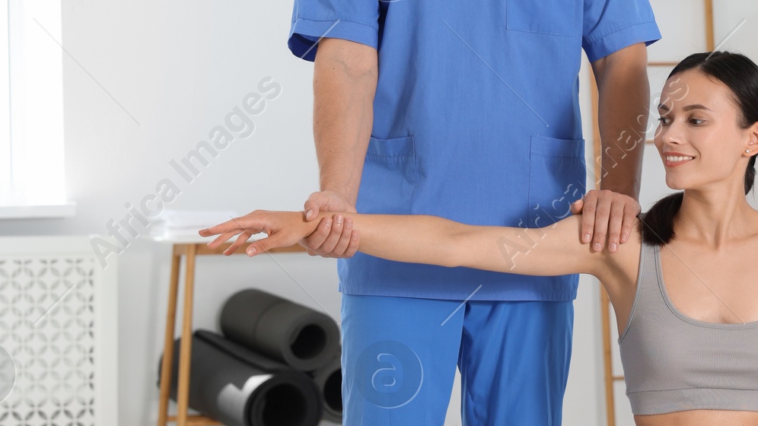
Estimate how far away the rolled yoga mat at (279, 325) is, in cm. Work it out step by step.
Opposite edges: (222, 306), (339, 353)
Real span ≈ 31.7 cm
Apparent span = √((339 − 222)² + (353 − 306)²) = 126 px
Focal length ≈ 1960 px
Depth = focal length × real span / apparent span = 1960 × 31.7 / 126 = 493.1 cm
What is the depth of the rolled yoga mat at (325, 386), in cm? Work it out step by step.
Opposite edges: (337, 350), (338, 423)
Real span ≈ 18.4 cm
Apparent span = √((338 − 337)² + (423 − 350)²) = 73 px
Depth = focal length × real span / apparent span = 1960 × 18.4 / 73 = 494.0 cm
